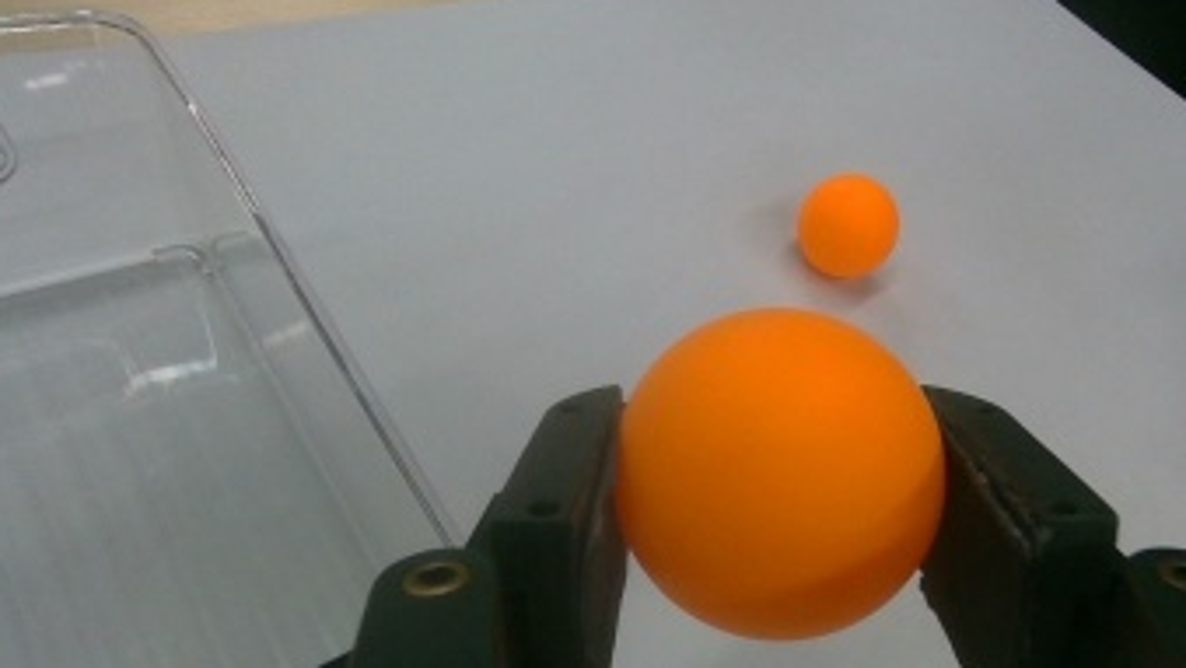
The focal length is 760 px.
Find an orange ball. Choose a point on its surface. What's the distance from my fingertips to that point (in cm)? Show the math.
Where the fingertips would meet: pixel (761, 452), depth ≈ 11.4 cm
Orange ball: pixel (781, 442), depth ≈ 6.8 cm
Ahead = object depth − fingertip depth = 6.8 − 11.4 = -4.6 cm
Right of the fingertips ≈ -0.2 cm
Down from the fingertips ≈ -0.4 cm
Distance = √(ahead² + right² + down²) = √((-4.6)² + (-0.2)² + (-0.4)²) = 4.6 cm
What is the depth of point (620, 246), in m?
0.291
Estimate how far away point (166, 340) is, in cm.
22.0
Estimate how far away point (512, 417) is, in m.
0.237
